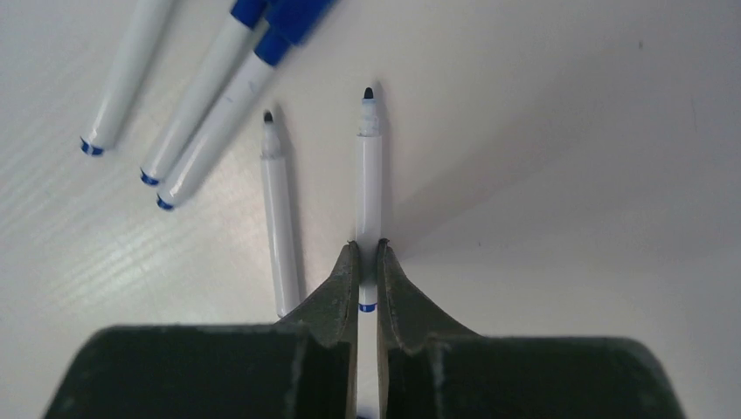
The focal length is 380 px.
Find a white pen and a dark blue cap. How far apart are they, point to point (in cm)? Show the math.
White pen: at (140, 39), depth ~ 12.8 cm
Dark blue cap: at (248, 17), depth ~ 11.8 cm
Offset in the image plane ~ 4.1 cm
Depth offset = 12.8 - 11.8 = 1.0 cm
Total distance = sqrt(offset in the image plane**2 + depth offset**2) = sqrt(4.1**2 + 1.0**2) = 4.2 cm
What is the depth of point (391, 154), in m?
0.137
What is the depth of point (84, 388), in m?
0.031
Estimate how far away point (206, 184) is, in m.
0.148
